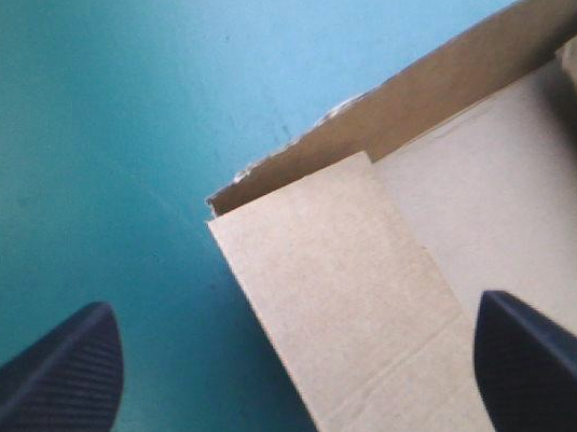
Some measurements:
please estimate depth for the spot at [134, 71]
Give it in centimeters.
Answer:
Around 34.6cm.
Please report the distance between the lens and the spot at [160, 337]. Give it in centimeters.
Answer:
About 32.7cm from the camera.
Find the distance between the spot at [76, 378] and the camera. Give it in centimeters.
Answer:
Roughly 9.9cm from the viewpoint.
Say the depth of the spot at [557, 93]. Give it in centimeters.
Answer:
It's roughly 32.5cm from the lens.
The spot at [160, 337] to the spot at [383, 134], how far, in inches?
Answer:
Estimated: 7.1in.
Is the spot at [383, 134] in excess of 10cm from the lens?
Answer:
Yes.
